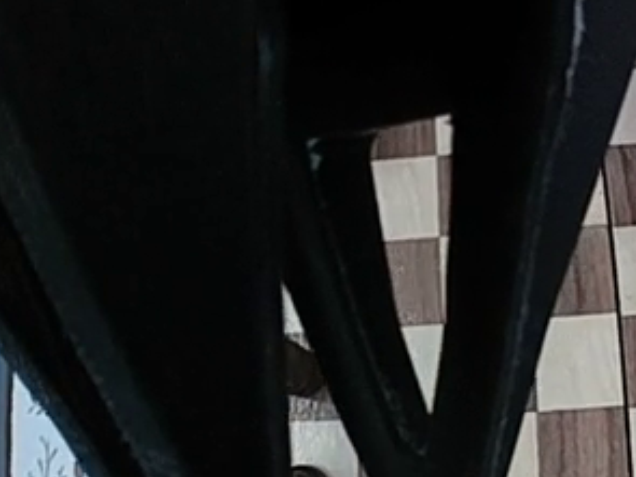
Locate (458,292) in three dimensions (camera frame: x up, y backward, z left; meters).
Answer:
(-0.006, -0.085, -0.016)

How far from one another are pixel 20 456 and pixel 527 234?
28.7cm

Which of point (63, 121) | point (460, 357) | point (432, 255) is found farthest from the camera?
point (432, 255)

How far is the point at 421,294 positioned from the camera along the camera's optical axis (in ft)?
0.804

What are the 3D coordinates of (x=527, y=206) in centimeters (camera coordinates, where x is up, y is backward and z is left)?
(0.4, -7.6, -2.2)

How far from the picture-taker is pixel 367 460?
101mm

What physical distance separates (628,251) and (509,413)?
16.7 centimetres

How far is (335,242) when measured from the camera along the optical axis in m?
0.104

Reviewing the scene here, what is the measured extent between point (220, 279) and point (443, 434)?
0.050m

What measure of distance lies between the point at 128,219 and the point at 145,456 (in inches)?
0.87

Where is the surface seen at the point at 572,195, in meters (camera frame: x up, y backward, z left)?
(0.005, -0.079, -0.028)

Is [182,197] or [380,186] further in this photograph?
[380,186]

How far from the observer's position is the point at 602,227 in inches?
9.20

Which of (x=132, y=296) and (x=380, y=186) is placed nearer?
(x=132, y=296)

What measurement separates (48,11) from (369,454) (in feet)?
0.256

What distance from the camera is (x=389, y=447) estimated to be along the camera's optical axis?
0.098m

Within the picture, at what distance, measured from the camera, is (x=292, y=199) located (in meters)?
0.105

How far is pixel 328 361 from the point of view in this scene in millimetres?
102

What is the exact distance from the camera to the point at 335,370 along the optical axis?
0.102 metres

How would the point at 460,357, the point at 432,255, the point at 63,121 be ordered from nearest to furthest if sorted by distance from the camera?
the point at 63,121, the point at 460,357, the point at 432,255

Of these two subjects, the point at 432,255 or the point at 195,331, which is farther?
the point at 432,255

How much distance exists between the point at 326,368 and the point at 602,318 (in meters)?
0.152

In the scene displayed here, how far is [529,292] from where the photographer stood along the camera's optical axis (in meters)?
0.079
